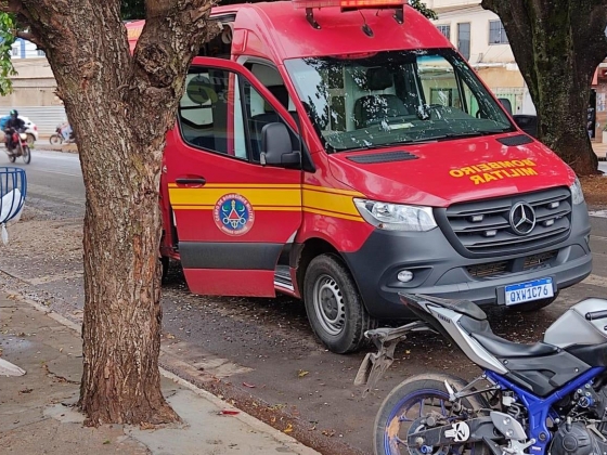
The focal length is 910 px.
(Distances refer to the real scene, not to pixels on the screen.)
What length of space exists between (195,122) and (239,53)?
74cm

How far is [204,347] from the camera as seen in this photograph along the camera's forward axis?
24.2 ft

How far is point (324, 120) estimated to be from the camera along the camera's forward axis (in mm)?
7036

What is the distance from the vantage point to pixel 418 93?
24.7ft

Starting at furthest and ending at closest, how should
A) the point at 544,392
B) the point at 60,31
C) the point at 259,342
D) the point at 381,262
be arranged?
the point at 259,342 > the point at 381,262 > the point at 60,31 > the point at 544,392

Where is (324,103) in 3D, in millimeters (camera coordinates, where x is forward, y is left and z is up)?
(7161, -166, 974)

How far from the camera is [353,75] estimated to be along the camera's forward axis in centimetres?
737

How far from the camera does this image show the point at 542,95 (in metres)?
17.0

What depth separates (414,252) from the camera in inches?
239

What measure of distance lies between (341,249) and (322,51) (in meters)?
1.84

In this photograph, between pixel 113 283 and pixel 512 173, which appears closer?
pixel 113 283

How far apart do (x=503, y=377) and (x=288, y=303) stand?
4581 mm

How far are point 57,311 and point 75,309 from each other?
0.55 feet

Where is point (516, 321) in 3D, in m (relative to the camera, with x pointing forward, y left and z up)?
(7.45, -1.74, -0.76)

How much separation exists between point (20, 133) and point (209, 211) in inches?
855

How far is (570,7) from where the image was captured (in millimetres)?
17012

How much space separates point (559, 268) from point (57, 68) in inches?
146

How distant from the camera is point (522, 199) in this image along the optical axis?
6.30m

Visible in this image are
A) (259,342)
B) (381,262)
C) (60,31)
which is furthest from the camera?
(259,342)

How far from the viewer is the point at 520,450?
3973 millimetres

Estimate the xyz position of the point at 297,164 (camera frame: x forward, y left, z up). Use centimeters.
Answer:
(687, 4, 48)

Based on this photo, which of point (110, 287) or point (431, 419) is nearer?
point (431, 419)

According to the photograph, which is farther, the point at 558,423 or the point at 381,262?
the point at 381,262
